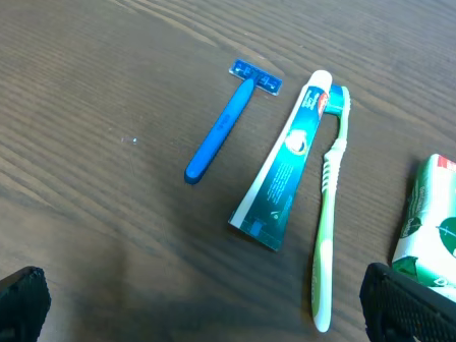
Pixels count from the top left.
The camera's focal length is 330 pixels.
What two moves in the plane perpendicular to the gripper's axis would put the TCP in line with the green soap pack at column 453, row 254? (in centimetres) The alignment correction needed for the green soap pack at column 453, row 254 in the gripper frame is 14.4 centimetres to the right and 5.2 centimetres down.
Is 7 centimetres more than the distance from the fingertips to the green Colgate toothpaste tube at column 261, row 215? no
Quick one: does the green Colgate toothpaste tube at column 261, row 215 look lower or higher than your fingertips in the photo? The green Colgate toothpaste tube at column 261, row 215 is higher in the photo.
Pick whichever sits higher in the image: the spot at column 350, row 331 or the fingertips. In the image, the fingertips appear higher than the spot at column 350, row 331.
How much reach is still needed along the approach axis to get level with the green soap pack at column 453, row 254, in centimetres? Roughly 7.1 centimetres.
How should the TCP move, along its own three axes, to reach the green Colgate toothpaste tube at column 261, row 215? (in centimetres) Move the gripper 3.9 centimetres to the right, 4.2 centimetres down and 9.4 centimetres forward.
